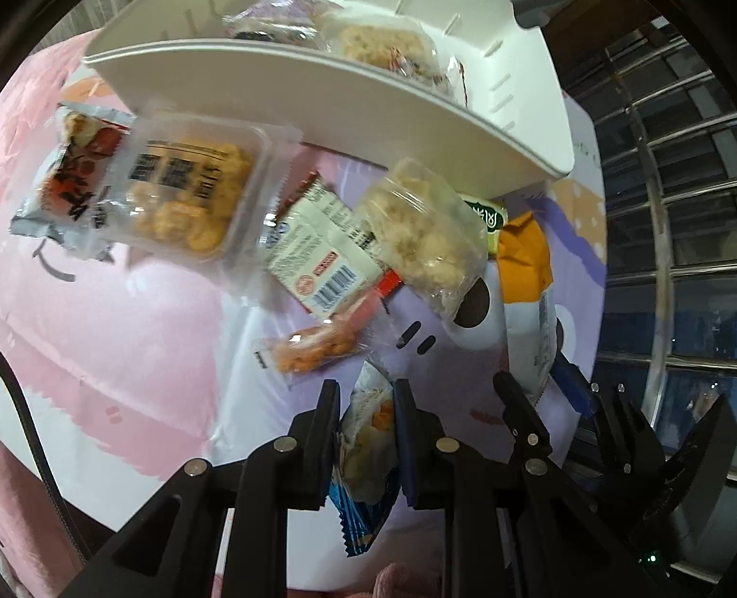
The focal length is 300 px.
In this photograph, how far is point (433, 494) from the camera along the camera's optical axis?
61 mm

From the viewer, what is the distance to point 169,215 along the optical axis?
117 mm

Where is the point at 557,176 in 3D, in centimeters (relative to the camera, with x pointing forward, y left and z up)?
(12.8, -10.4, 6.9)

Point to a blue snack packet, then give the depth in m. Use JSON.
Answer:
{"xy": [365, 450], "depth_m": 0.091}

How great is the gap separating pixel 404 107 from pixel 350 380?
6.18 inches

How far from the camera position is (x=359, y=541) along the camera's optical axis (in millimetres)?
79

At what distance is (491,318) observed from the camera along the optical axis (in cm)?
20.8

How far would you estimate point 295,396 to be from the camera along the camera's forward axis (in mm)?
168

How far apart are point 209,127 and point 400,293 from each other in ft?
0.51

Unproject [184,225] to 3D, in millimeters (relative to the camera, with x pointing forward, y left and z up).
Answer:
(121, 89, 37)

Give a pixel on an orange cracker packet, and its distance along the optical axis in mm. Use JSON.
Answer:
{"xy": [314, 350], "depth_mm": 154}

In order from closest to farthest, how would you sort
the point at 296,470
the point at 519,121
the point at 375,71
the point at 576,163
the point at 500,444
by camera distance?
the point at 296,470 → the point at 375,71 → the point at 519,121 → the point at 500,444 → the point at 576,163

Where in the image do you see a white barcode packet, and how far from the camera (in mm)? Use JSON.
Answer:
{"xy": [324, 263], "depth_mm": 163}

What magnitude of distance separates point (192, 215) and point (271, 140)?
0.06 metres

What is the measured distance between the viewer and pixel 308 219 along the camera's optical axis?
160 millimetres

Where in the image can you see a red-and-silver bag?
[75, 172]

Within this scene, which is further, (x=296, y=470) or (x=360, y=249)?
(x=360, y=249)

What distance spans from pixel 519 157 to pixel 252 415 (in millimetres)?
212

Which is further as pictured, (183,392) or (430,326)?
(430,326)

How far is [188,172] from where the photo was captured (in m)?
0.12

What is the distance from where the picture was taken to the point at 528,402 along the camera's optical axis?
0.15 m
